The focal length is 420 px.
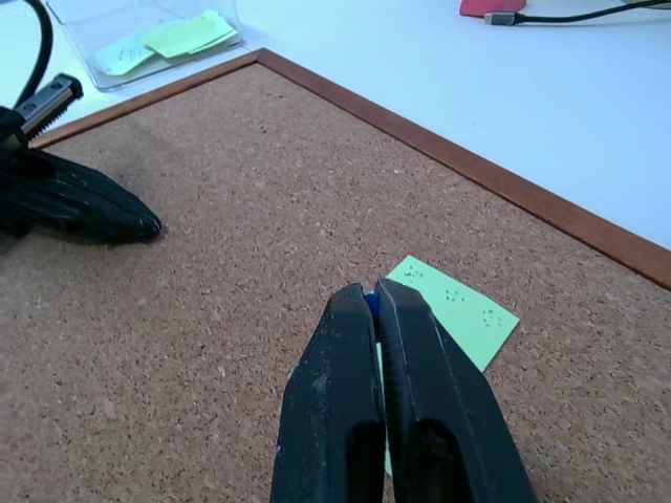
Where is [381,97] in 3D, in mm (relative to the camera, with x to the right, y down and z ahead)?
(36, -109, 291)

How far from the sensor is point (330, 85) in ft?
0.970

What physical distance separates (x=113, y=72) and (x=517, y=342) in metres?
0.380

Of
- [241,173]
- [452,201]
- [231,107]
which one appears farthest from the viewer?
[231,107]

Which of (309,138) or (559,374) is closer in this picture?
(559,374)

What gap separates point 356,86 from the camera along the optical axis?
11.98 inches

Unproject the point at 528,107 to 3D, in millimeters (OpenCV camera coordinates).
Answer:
(132, -96, 271)

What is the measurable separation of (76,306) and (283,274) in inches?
3.63

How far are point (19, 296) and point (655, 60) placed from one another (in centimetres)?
43.2

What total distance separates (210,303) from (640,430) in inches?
6.20

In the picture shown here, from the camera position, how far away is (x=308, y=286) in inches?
6.89

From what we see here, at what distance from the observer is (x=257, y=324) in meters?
0.164

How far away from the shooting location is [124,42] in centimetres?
36.0

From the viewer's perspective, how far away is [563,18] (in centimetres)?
34.5

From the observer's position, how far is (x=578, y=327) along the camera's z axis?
5.95 inches

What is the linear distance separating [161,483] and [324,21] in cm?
40.8

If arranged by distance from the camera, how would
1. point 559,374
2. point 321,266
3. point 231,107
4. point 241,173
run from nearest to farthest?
point 559,374 < point 321,266 < point 241,173 < point 231,107

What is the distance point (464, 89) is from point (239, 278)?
0.216 metres

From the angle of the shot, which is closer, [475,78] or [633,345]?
[633,345]

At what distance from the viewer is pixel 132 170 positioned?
0.247m

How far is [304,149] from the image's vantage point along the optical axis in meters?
0.245

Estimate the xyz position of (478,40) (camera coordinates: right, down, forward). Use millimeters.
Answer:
(125, -179, 344)
